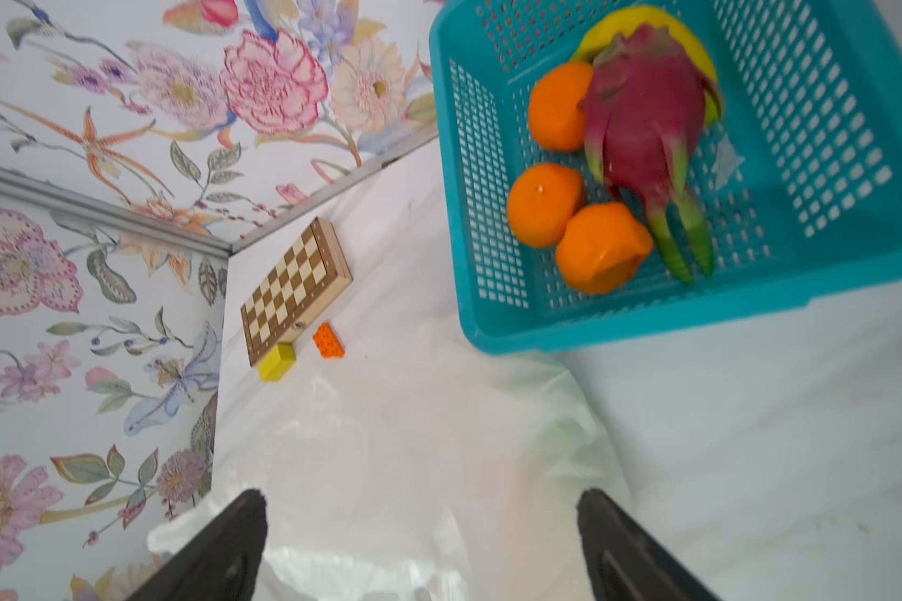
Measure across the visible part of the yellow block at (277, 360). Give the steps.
Actual size ~ 7.2 cm
Edges: (261, 380), (292, 345)
Size in pixels = sqrt((292 - 261)**2 + (380 - 345)**2) = 47 px
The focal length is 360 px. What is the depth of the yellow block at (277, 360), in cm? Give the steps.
Distance = focal length * actual size / size in pixels = 360 * 7.2 / 47 = 55.1 cm
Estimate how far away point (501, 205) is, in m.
0.377
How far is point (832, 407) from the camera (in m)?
0.242
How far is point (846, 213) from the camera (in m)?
0.216
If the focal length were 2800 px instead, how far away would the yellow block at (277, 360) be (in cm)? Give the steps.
Distance = focal length * actual size / size in pixels = 2800 * 7.2 / 47 = 428.9 cm
